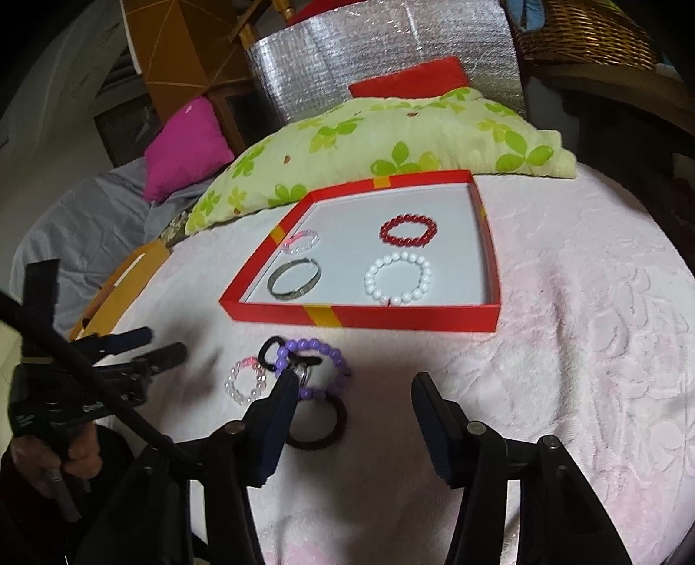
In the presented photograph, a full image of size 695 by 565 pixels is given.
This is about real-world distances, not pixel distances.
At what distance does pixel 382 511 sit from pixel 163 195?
105.8 centimetres

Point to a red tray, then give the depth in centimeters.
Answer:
(360, 316), 20.4 centimeters

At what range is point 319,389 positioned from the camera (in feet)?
0.624

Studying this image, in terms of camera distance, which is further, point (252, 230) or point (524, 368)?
point (252, 230)

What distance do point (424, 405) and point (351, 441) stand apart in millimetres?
82

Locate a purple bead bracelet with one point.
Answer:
(336, 358)

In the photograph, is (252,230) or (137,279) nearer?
(252,230)

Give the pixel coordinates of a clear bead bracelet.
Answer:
[246,381]

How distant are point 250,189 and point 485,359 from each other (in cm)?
53.9

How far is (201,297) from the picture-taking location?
350mm

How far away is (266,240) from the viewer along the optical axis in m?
0.334

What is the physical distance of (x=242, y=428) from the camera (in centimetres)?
7.1

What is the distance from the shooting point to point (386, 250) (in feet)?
0.918

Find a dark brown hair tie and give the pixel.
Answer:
(338, 428)

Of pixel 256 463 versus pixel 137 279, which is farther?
pixel 137 279

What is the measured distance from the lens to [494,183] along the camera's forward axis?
345mm

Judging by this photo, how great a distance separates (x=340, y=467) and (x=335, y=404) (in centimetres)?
4.5

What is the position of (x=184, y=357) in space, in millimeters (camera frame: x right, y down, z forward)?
(-141, 43, 189)

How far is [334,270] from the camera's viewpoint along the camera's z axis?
280mm

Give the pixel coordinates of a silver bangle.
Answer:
[294, 280]

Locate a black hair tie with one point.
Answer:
(265, 347)

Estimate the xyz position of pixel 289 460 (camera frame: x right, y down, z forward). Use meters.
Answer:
(-0.043, 0.106, 0.158)

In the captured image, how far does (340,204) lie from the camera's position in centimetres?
40.2
